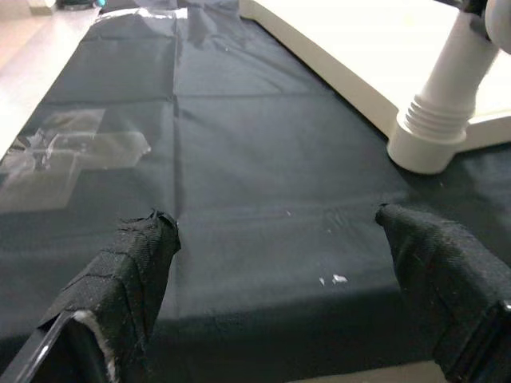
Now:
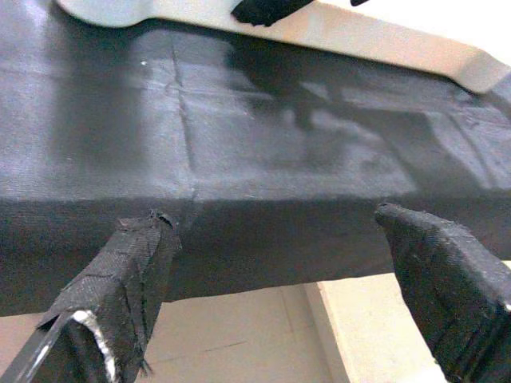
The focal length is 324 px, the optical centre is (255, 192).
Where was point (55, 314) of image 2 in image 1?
on the gripper
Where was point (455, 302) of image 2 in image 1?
on the gripper
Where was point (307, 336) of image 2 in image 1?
out of view
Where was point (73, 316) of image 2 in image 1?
on the gripper
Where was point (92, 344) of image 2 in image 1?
on the gripper
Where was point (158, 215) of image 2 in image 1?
on the gripper
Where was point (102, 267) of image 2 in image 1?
on the gripper
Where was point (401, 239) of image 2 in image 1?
on the gripper
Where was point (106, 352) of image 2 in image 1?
on the gripper
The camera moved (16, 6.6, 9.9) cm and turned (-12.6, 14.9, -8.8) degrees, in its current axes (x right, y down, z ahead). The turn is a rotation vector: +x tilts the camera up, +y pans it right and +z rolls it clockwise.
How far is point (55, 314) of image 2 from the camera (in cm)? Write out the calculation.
Same point in image 1: it moves with the camera, so can't triangulate
Estimated depth ≈ 5.8 cm
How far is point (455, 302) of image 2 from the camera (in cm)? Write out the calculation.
Same point in image 1: it moves with the camera, so can't triangulate
Estimated depth ≈ 6.8 cm
